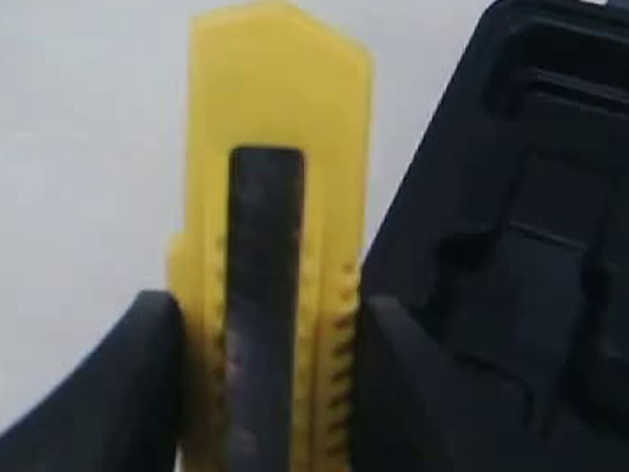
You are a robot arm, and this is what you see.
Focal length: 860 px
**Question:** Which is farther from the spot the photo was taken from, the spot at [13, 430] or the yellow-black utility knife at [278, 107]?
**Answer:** the yellow-black utility knife at [278, 107]

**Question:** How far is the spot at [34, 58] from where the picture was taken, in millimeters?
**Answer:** 280 mm

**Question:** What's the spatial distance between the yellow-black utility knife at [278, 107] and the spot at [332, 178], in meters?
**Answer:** 0.011 m

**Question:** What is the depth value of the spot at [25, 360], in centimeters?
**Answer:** 23.0 cm

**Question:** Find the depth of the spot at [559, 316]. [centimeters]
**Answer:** 21.0 cm

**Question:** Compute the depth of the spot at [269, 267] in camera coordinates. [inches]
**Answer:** 4.2 in

